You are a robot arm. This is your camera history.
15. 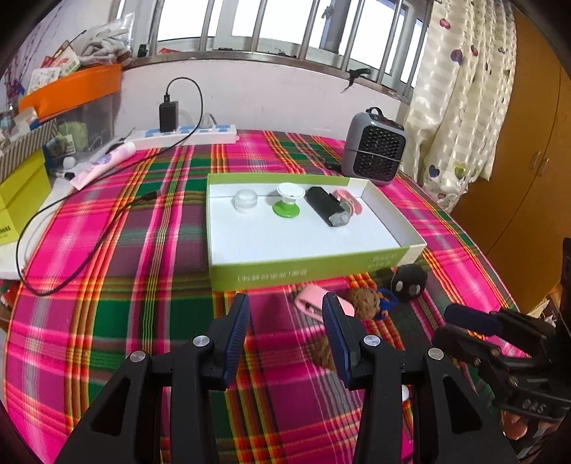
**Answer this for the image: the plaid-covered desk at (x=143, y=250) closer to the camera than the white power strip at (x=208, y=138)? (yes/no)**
yes

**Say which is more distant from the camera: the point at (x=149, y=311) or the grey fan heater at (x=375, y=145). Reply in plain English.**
I'd go with the grey fan heater at (x=375, y=145).

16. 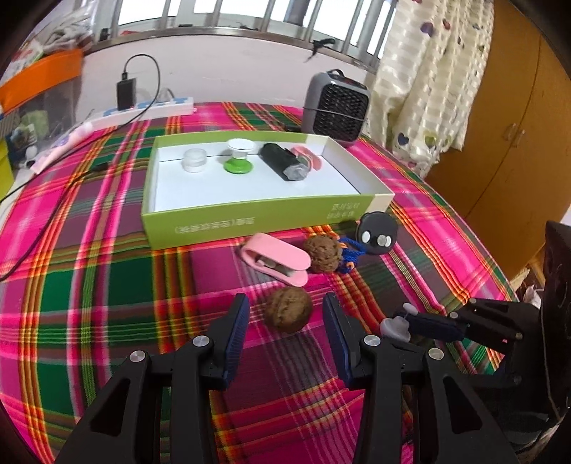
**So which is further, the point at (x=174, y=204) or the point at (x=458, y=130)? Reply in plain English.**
My answer is the point at (x=458, y=130).

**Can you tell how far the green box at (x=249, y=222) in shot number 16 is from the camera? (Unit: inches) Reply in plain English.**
I'd estimate 6.5 inches.

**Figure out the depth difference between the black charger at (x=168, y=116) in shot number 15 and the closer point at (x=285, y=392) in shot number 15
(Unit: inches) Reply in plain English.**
8.8 inches, approximately.

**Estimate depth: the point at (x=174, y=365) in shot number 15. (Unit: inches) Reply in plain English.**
The point at (x=174, y=365) in shot number 15 sits about 2.5 inches away.

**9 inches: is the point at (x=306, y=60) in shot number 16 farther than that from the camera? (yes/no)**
yes

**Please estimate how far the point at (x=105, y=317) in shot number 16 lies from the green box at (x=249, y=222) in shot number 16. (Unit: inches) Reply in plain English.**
Approximately 5.0 inches.

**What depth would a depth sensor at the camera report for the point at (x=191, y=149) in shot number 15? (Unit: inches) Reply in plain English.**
Maybe 14.9 inches.

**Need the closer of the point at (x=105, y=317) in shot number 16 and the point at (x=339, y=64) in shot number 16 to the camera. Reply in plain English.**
Going with the point at (x=105, y=317) in shot number 16.

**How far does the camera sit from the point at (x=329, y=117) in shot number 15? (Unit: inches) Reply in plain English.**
It's about 23.3 inches away.

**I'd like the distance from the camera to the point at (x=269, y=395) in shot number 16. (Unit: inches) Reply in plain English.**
I'd say 4.0 inches.

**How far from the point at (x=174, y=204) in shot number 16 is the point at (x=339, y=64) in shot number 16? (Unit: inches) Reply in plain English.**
Just about 27.3 inches.

